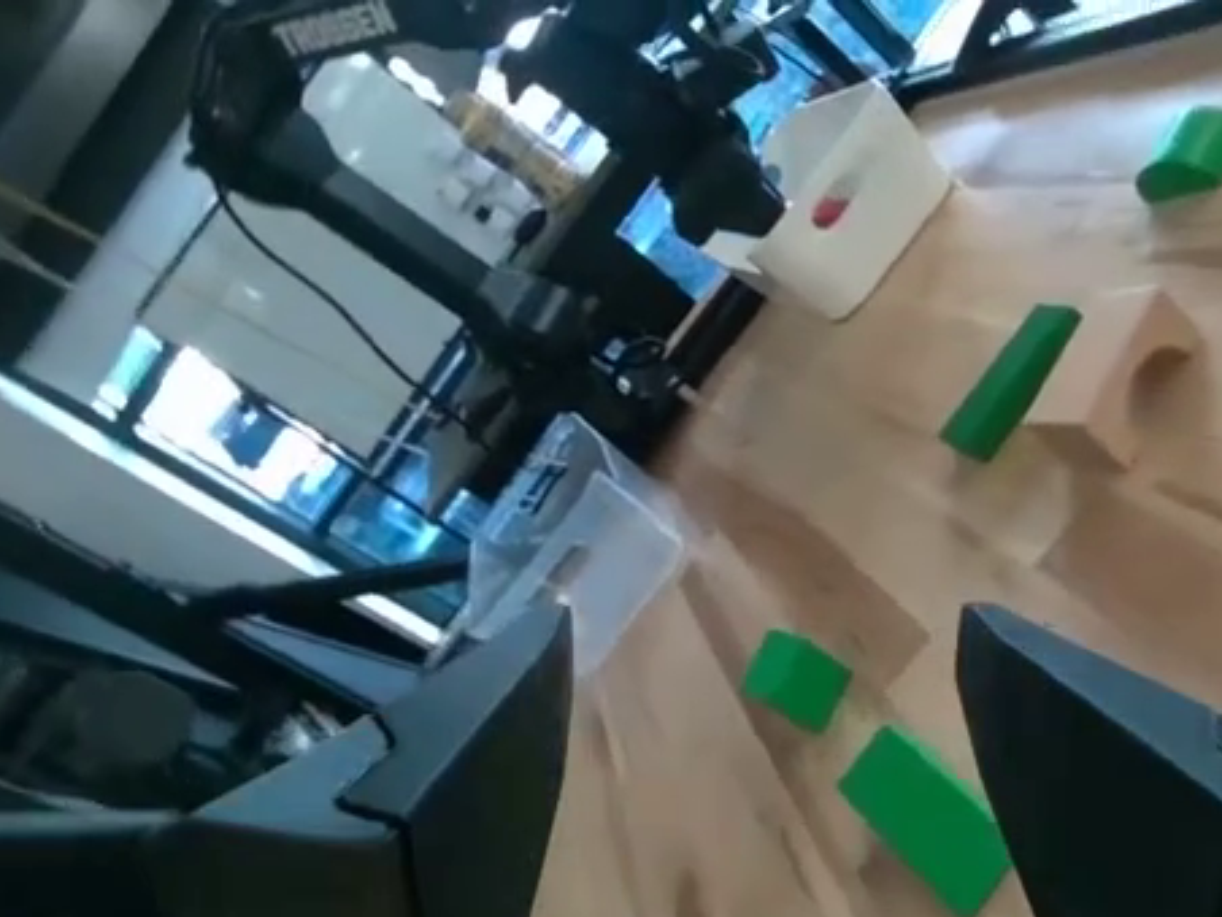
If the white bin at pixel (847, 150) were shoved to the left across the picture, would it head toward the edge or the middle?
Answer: the middle
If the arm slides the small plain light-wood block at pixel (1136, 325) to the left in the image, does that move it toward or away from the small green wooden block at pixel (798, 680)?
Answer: toward
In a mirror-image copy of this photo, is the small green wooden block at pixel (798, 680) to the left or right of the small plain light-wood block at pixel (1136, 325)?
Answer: right
